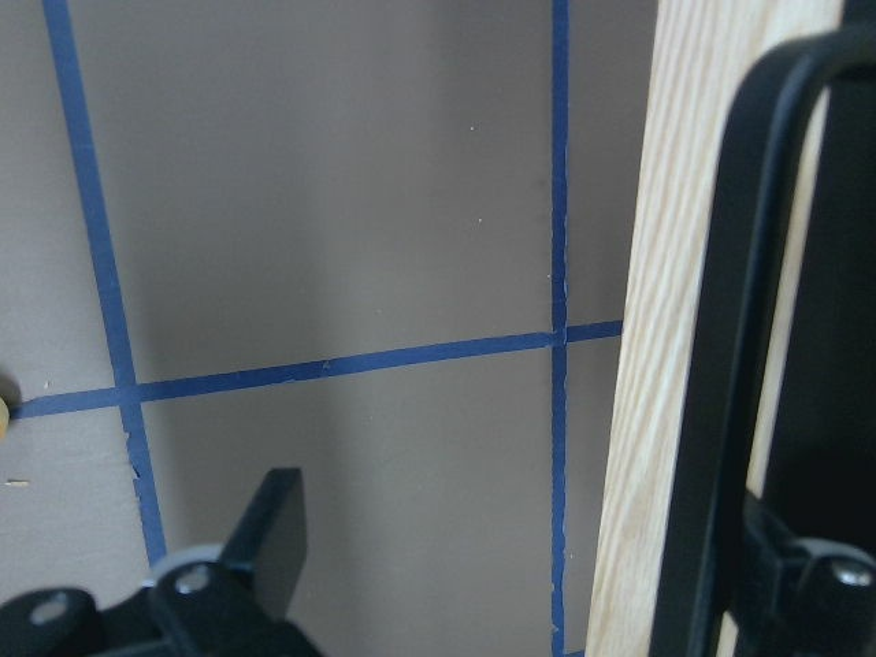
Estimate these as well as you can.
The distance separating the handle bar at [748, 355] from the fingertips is 73 mm.
